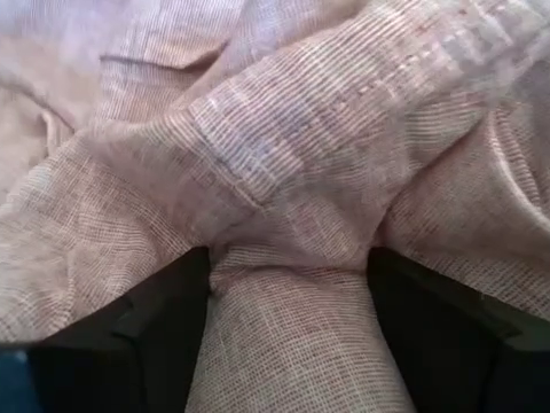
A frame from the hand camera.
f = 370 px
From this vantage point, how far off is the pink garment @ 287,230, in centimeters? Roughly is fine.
about 9 centimeters

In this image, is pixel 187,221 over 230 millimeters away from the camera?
no

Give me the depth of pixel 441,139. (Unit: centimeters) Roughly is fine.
about 9 centimeters

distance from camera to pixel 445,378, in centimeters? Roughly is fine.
about 7 centimeters

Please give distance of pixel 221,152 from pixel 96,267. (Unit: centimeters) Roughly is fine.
about 5 centimeters

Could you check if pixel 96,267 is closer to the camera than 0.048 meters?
no

